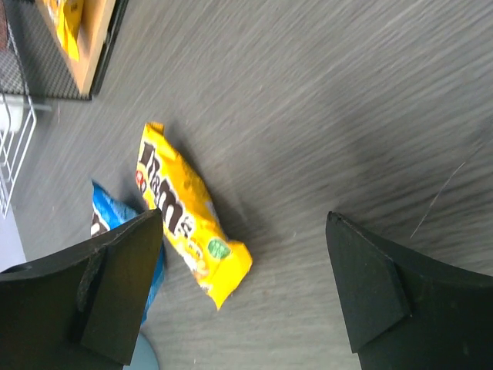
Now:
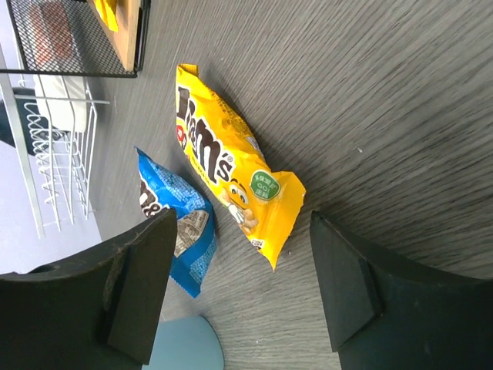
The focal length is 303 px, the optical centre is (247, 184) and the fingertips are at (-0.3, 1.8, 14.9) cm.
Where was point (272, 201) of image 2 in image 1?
[223, 261]
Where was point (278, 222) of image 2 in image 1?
[227, 276]
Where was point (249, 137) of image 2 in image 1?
[208, 201]
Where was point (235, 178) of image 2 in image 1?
[194, 237]
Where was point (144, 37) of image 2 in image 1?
[104, 67]
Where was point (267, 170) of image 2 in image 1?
[223, 238]
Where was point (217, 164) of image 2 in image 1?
[179, 223]
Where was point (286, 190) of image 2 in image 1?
[237, 256]
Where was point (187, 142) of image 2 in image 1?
[147, 189]
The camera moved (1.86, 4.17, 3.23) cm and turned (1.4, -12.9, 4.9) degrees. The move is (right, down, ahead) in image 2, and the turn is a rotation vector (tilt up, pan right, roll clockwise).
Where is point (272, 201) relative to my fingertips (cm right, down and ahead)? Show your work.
In image 1: (223, 261)
Lens distortion: small
With the camera's turn undone = (223, 261) rotated by (-1.4, 12.9, -4.9) degrees = (299, 269)
Shift in y = 269 − 201 = 68 px
Pixels from centre = 269 − 184 = 85 px
Depth = (focal length × move down − pixels from centre × move ahead) / shift = (303 × 4.17 − 85 × 3.23) / 68 = (1263.51 − 274.55) / 68 = 988.96 / 68 = 14.5 cm
Right of the camera = (x − centre x) × depth / focal length = (272 − 247) × 14.5 / 303 = 1.2 cm
Down from the camera = (y − centre y) × depth / focal length = (201 − 184) × 14.5 / 303 = 0.8 cm
From the fingertips = (right, down, depth) − fingertips = (1.2, 0.8, 14.5) − (-0.3, 1.8, 14.9) = (1.5, -1.0, -0.4) cm
Is that point where the fingertips would close? yes
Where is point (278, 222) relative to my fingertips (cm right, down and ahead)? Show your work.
In image 1: (227, 276)
Lens distortion: small
With the camera's turn undone = (227, 276) rotated by (-1.4, 12.9, -4.9) degrees = (304, 284)
Shift in y = 284 − 222 = 62 px
Pixels from centre = 284 − 184 = 100 px
Depth = (focal length × move down − pixels from centre × move ahead) / shift = (303 × 4.17 − 100 × 3.23) / 62 = (1263.51 − 323) / 62 = 940.51 / 62 = 15.2 cm
Right of the camera = (x − centre x) × depth / focal length = (278 − 247) × 15.2 / 303 = 1.6 cm
Down from the camera = (y − centre y) × depth / focal length = (222 − 184) × 15.2 / 303 = 1.9 cm
From the fingertips = (right, down, depth) − fingertips = (1.6, 1.9, 15.2) − (-0.3, 1.8, 14.9) = (1.9, 0.1, 0.3) cm
Is that point where the fingertips would close? yes
